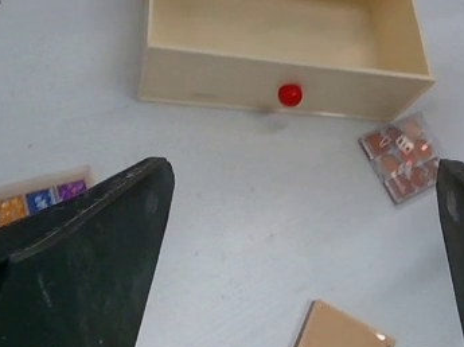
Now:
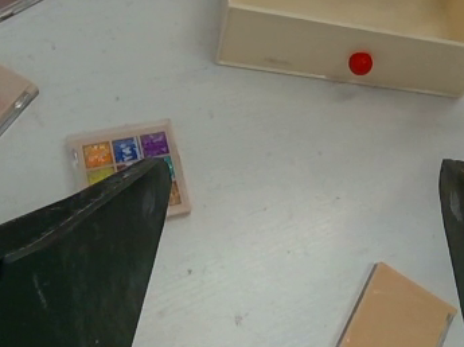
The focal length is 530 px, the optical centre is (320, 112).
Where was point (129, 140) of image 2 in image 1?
[45, 192]
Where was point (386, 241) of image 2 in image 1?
[323, 276]
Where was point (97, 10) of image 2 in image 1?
[3, 47]
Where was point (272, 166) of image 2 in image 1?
[202, 207]
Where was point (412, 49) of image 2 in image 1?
[341, 79]
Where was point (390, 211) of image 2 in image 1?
[326, 245]
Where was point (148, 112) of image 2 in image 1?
[65, 158]
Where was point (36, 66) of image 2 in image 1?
out of view
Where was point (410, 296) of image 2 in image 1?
[349, 332]
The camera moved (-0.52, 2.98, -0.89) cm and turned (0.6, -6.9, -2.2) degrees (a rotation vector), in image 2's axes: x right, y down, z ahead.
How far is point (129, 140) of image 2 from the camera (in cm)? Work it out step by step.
Same point in image 1: (45, 192)
Lens distortion: small
Corrected for the turn = (45, 192) rotated by (-0.6, 6.9, 2.2) degrees = (118, 184)
Shift in y = 184 − 140 = 44 px
Pixels from centre = 184 − 112 = 72 px
Depth = (focal length × move down − pixels from centre × move ahead) ÷ shift = (530 × 2.98 − 72 × (-0.89)) ÷ 44 = (1579.4 − (-64.08)) ÷ 44 = 1643.48 ÷ 44 = 37.4 cm
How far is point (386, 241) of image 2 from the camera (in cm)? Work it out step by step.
Same point in image 1: (323, 276)
Lens distortion: small
Corrected for the turn = (323, 276) rotated by (-0.6, 6.9, 2.2) degrees = (381, 285)
Shift in y = 285 − 241 = 44 px
Pixels from centre = 285 − 112 = 173 px
Depth = (focal length × move down − pixels from centre × move ahead) ÷ shift = (530 × 2.98 − 173 × (-0.89)) ÷ 44 = (1579.4 − (-153.97)) ÷ 44 = 1733.37 ÷ 44 = 39.4 cm
